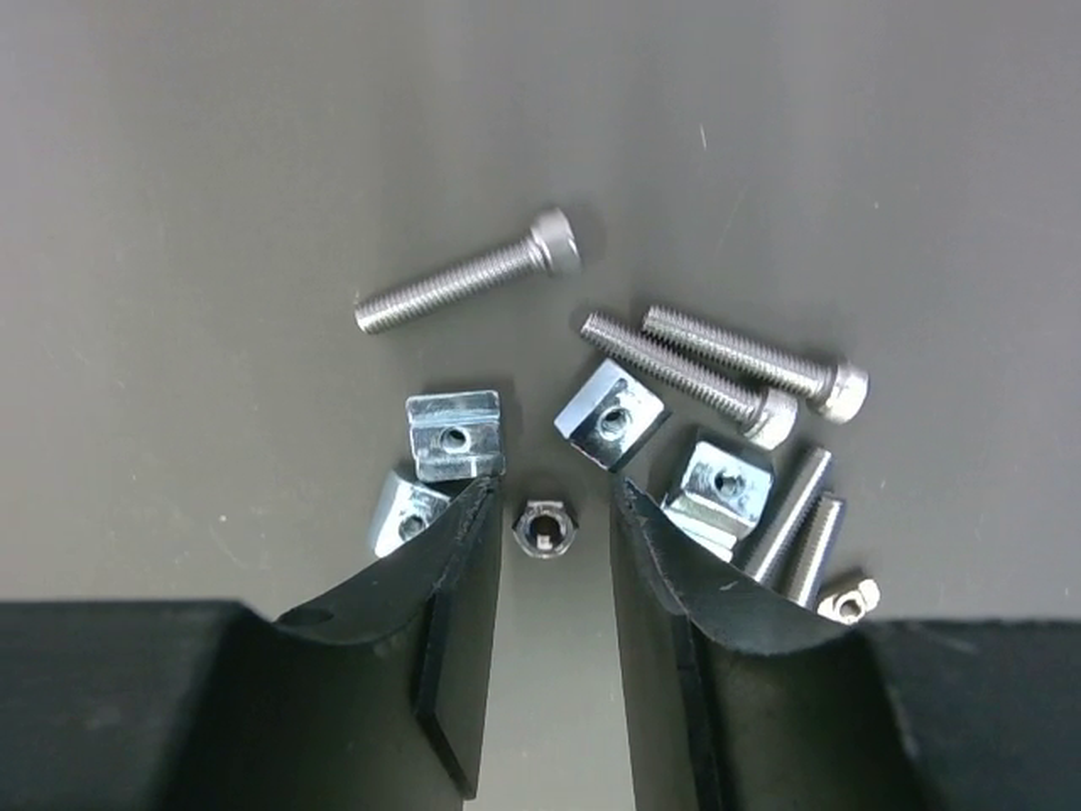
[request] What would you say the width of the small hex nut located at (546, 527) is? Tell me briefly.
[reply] The real width of the small hex nut located at (546, 527) is roughly 1.4 centimeters.
